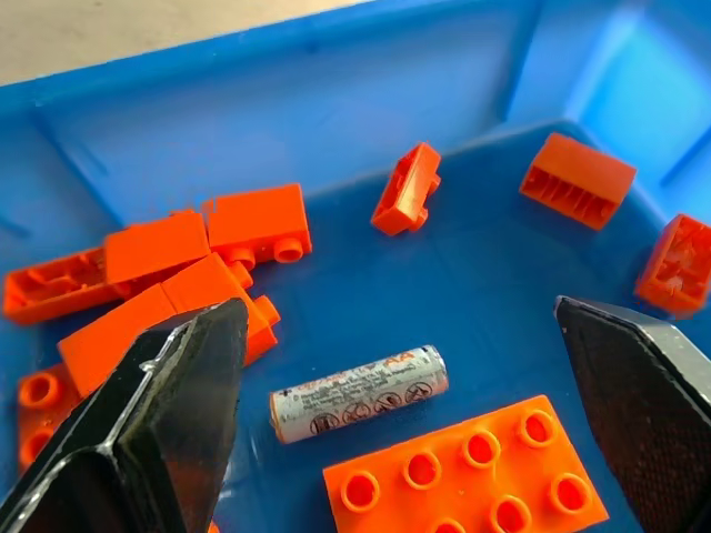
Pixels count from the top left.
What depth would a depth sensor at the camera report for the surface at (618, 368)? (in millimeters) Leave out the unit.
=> 74
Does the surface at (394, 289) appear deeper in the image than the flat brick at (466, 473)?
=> Yes
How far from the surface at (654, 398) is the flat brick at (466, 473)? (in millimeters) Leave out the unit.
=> 52
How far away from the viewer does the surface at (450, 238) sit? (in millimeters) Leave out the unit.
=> 153
